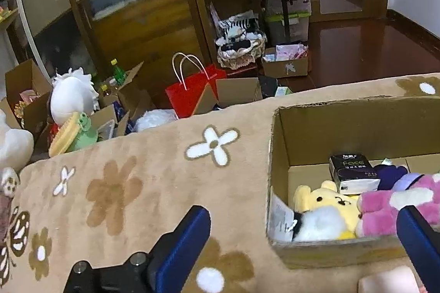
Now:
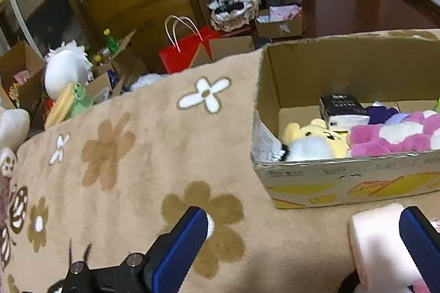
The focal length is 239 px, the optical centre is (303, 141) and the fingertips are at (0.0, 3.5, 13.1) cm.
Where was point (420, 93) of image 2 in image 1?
[429, 148]
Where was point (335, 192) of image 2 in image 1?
[345, 257]
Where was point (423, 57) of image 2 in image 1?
[434, 116]
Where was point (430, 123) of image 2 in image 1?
out of view
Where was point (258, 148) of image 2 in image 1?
[272, 224]
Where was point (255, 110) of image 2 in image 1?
[269, 184]
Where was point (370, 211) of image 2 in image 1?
[379, 275]
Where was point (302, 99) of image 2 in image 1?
[312, 159]
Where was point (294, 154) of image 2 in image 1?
[307, 229]
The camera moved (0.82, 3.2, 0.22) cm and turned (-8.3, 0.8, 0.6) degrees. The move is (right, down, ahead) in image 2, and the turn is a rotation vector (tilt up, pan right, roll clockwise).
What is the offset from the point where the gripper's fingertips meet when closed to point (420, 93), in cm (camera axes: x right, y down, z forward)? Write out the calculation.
In image 1: (429, 148)
Lens distortion: too large to triangulate
Estimated depth ≈ 30.5 cm
Right of the camera ≈ 16.5 cm
Down from the camera ≈ -6.8 cm
Offset = (right, down, depth) − fingertips = (16.5, -6.8, 30.5) − (0.0, 3.5, 13.1) = (16.5, -10.3, 17.4) cm
Would the fingertips close on that exact spot? no
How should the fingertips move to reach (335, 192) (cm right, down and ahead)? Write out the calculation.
In image 1: (345, 257)
Lens distortion: too large to triangulate
Estimated depth ≈ 21.1 cm
Right of the camera = (x − centre x) × depth ÷ focal length = (335 − 303) × 21.1 ÷ 239 = 2.8 cm
Down from the camera = (y − centre y) × depth ÷ focal length = (192 − 141) × 21.1 ÷ 239 = 4.5 cm
Offset = (right, down, depth) − fingertips = (2.8, 4.5, 21.1) − (0.0, 3.5, 13.1) = (2.8, 1.0, 8.0) cm
Would the fingertips close on that exact spot? no
